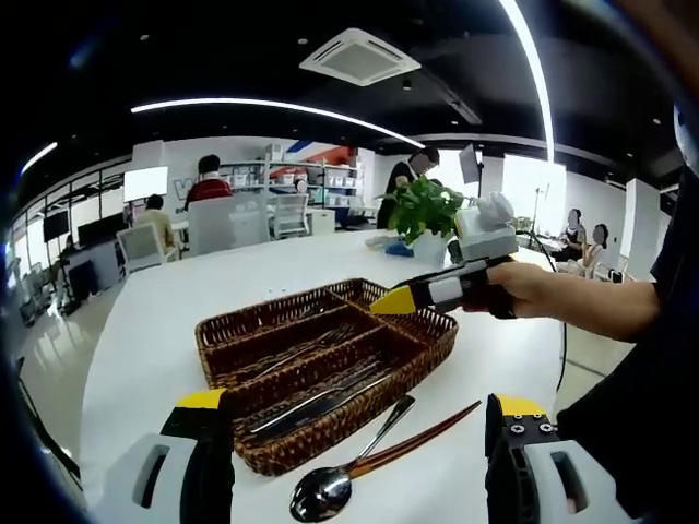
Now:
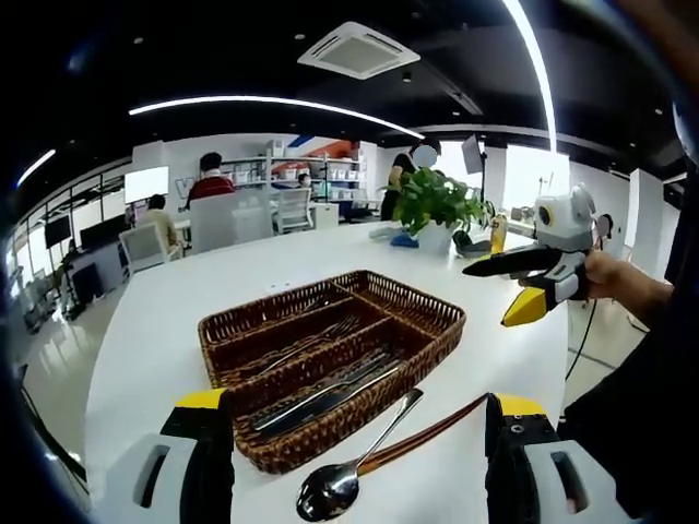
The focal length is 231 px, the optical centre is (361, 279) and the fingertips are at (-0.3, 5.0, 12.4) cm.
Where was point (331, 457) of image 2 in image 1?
[325, 460]
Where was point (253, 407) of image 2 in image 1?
[249, 410]
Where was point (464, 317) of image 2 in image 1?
[457, 326]
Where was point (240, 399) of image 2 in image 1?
[238, 401]
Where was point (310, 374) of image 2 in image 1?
[305, 380]
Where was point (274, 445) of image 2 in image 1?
[270, 447]
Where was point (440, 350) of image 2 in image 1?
[432, 359]
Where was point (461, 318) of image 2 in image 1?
[453, 327]
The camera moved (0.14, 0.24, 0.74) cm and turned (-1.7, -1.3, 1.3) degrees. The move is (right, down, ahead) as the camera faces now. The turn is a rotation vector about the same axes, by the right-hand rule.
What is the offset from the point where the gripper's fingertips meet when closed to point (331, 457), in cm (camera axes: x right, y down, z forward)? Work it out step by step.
Same point in image 1: (325, 460)
Lens distortion: too large to triangulate
Depth: about 17.2 cm
Right of the camera: about -2.9 cm
Down from the camera: about 17.0 cm
Offset = (right, down, depth) - fingertips = (-2.9, 17.0, 17.2) - (-0.3, 5.0, 12.4) = (-2.6, 12.0, 4.8) cm
Between the fingers? no
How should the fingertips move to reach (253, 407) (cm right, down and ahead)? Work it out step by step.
Same point in image 1: (249, 410)
Lens distortion: too large to triangulate
Depth: about 21.4 cm
Right of the camera: about -12.3 cm
Down from the camera: about 14.6 cm
Offset = (right, down, depth) - fingertips = (-12.3, 14.6, 21.4) - (-0.3, 5.0, 12.4) = (-12.0, 9.6, 9.0) cm
Between the fingers? no
